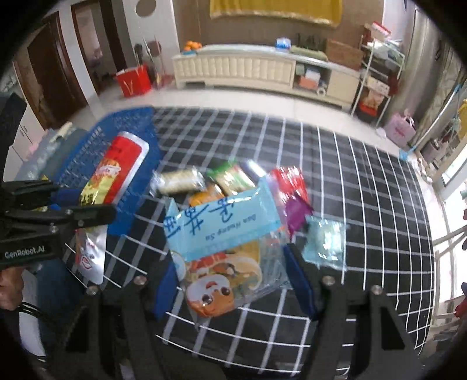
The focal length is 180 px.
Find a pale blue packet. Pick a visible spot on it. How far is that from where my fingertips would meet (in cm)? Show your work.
Where the fingertips would meet: pixel (235, 248), depth: about 12.9 cm
Pale blue packet: pixel (200, 231), depth: about 9.6 cm
Ahead = object depth - fingertip depth = 9.6 - 12.9 = -3.3 cm
Right of the fingertips: about -2.0 cm
Down from the fingertips: about -1.8 cm
Straight-line distance = sqrt(ahead^2 + right^2 + down^2) = sqrt((-3.3)^2 + (-2.0)^2 + (-1.8)^2) = 4.3 cm
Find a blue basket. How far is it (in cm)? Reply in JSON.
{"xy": [95, 152], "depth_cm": 31.4}
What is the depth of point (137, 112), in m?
0.311
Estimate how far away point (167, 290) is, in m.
0.077
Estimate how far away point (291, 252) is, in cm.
9.6
